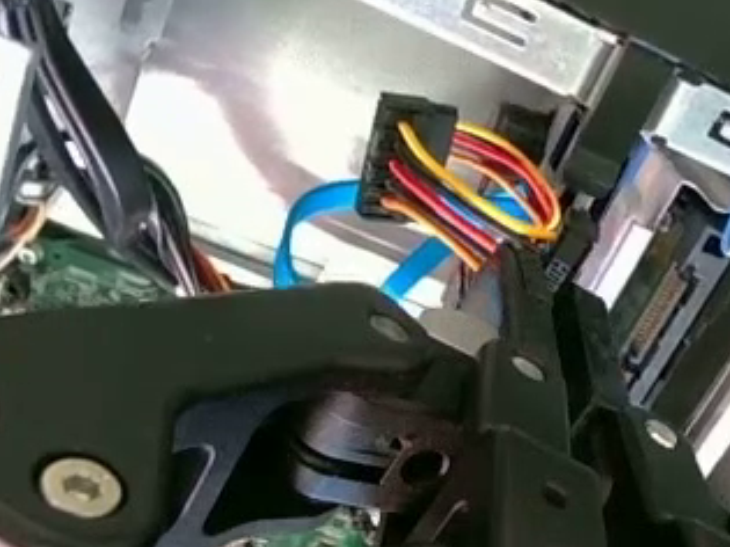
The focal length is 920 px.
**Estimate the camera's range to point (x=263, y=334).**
Around 10.5 centimeters.

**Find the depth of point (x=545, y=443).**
10.9 centimeters.

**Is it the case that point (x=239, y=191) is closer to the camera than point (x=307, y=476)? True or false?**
false

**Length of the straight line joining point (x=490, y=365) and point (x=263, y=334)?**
That's roughly 3.4 centimeters.

